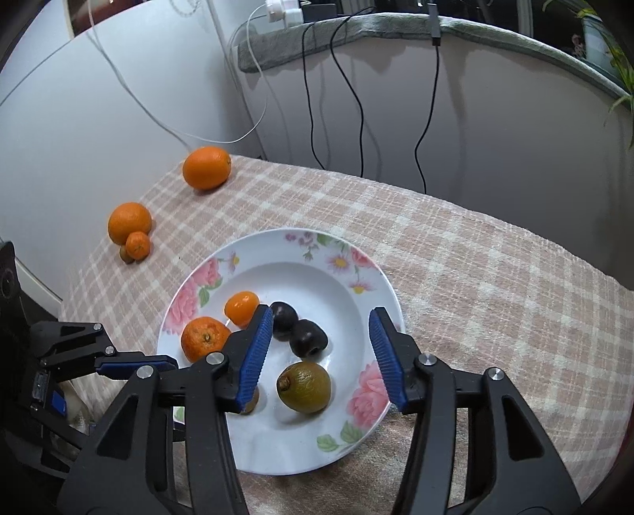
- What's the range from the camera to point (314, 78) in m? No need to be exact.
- 0.37 metres
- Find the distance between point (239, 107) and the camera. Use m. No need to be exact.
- 0.51 metres
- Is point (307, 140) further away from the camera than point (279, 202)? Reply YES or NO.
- YES
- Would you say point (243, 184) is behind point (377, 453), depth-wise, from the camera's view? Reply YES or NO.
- YES
